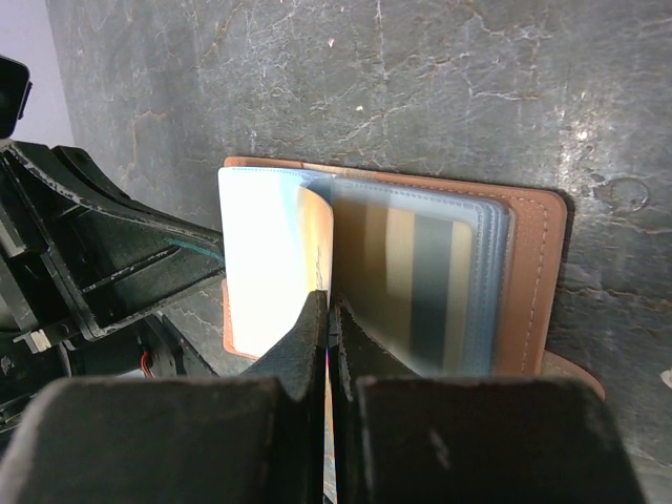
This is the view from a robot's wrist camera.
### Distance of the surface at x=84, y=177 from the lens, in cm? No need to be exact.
The depth is 22 centimetres.

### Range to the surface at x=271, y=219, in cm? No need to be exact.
Around 18 centimetres.

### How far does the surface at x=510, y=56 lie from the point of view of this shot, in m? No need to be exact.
I'd estimate 0.10 metres.

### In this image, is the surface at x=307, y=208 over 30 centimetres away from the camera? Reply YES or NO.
NO

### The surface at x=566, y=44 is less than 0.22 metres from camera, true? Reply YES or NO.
YES

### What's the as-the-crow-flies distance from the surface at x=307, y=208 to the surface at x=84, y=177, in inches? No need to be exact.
About 5 inches.

